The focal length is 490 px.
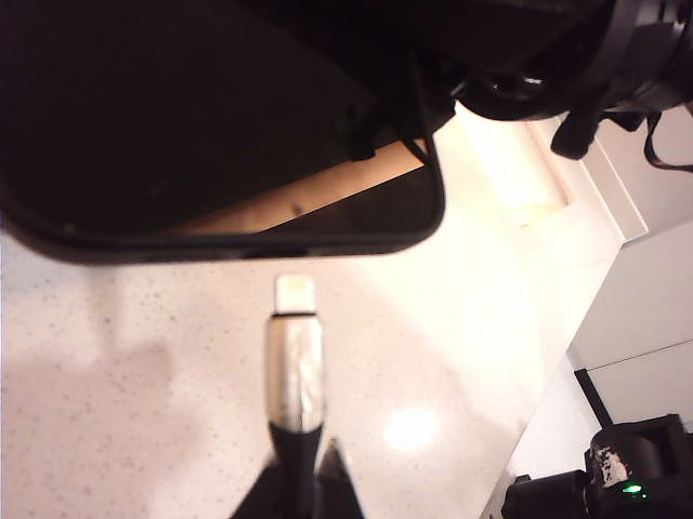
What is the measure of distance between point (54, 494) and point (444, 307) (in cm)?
26.1

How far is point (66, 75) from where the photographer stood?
71 mm

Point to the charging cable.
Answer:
[297, 369]

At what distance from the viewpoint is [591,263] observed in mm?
785

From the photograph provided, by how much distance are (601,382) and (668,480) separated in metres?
2.166

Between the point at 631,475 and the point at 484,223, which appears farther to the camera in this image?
the point at 484,223

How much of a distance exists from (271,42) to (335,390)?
6.71 inches

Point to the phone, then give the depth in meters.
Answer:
[218, 130], 0.082 meters

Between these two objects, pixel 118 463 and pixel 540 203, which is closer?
pixel 118 463

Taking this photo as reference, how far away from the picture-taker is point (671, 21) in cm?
15.0

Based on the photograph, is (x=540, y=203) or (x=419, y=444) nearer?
(x=419, y=444)

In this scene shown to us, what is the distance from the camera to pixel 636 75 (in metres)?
0.152

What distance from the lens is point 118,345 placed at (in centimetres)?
16.4

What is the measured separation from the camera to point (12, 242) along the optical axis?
0.499 ft

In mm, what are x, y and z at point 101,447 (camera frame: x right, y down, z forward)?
(-76, 56, 147)

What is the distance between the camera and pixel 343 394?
234 millimetres

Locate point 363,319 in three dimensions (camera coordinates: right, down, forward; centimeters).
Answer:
(0.4, 3.2, 27.0)

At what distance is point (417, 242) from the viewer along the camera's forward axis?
3.86 inches

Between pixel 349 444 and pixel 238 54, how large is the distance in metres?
0.181
